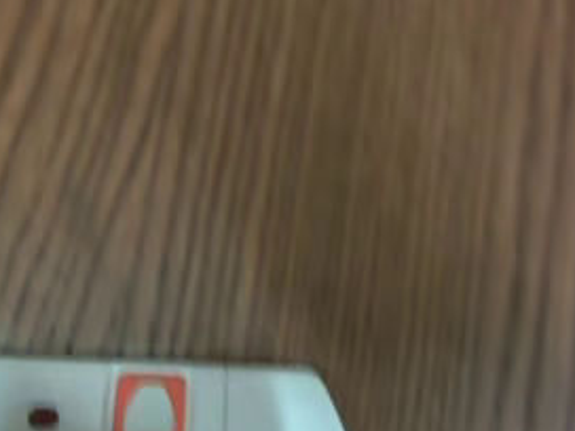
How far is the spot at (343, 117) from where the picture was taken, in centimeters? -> 19.1
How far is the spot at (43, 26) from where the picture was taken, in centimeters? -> 18.9
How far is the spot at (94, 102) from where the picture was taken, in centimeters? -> 18.6
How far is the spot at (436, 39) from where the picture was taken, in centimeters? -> 19.7
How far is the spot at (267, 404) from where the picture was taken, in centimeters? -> 15.1
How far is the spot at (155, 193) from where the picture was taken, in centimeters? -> 18.2
